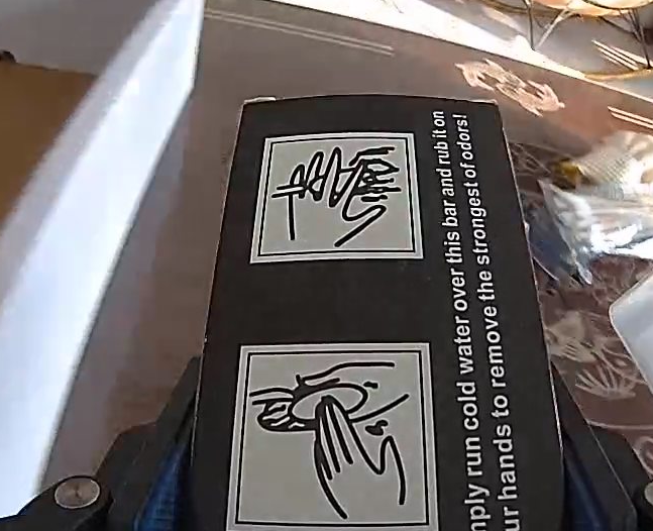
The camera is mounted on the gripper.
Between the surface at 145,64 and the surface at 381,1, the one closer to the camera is the surface at 145,64.
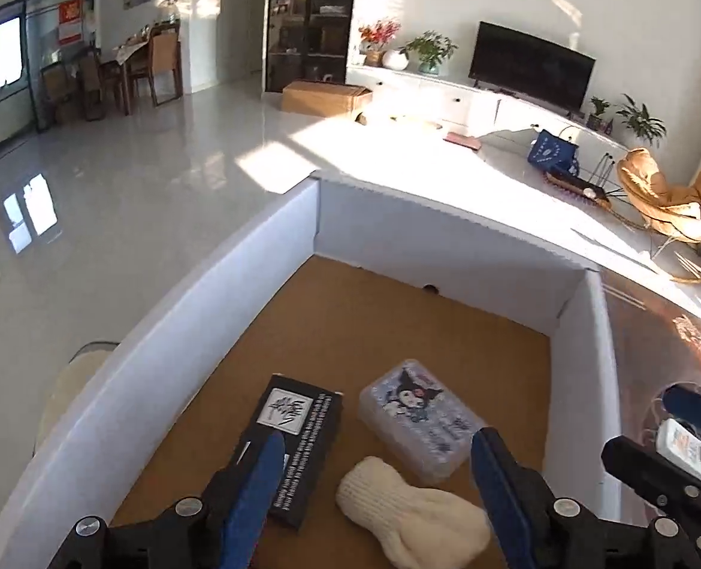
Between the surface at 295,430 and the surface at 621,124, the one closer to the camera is the surface at 295,430.
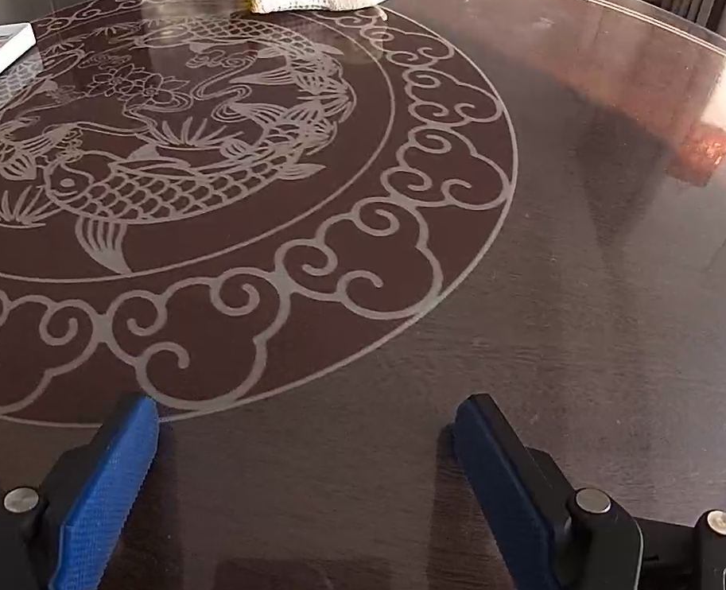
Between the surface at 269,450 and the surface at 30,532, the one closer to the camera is the surface at 30,532.
